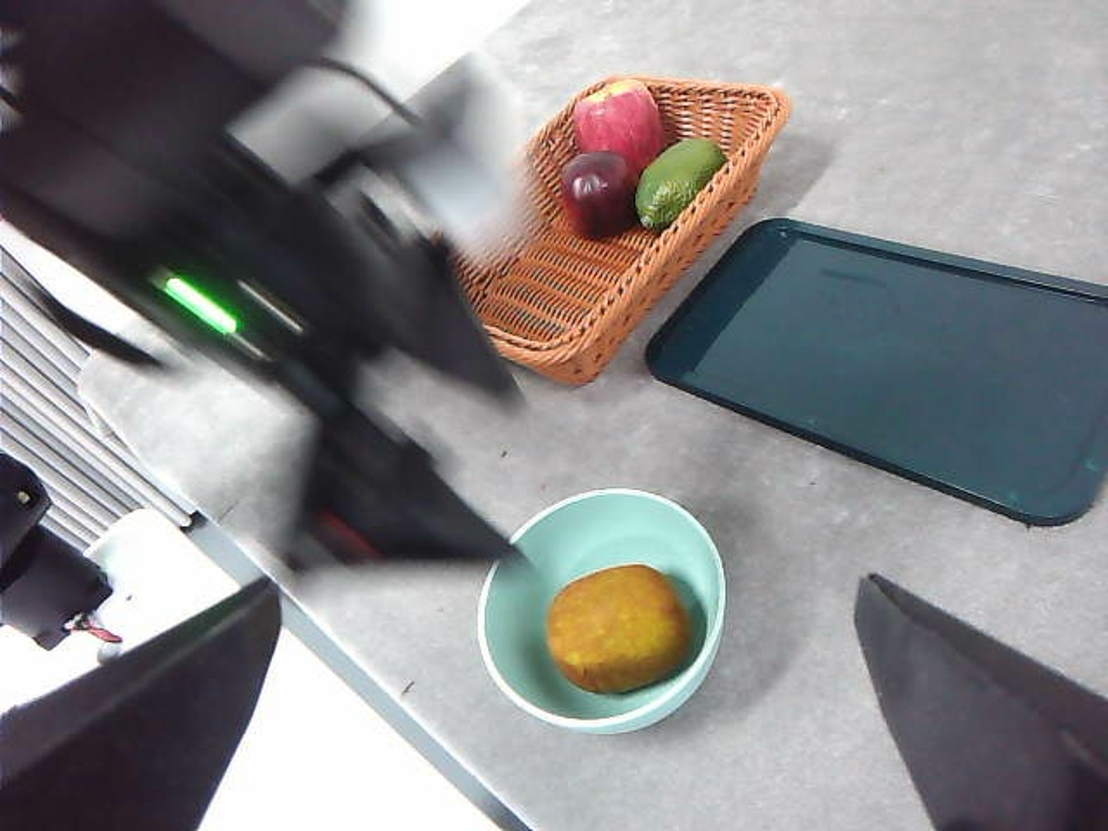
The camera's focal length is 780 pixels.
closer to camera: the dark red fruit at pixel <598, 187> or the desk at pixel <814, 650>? That would be the desk.
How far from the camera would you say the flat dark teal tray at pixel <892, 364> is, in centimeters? Approximately 45.9 cm.
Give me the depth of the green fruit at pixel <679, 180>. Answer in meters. 0.548 m.
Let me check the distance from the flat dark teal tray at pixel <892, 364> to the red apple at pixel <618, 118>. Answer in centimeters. Roughly 28.4 cm.
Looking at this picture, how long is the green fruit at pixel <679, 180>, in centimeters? Looks like 7.5 cm.
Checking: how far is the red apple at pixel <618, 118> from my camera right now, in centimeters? About 59.8 cm from the camera.
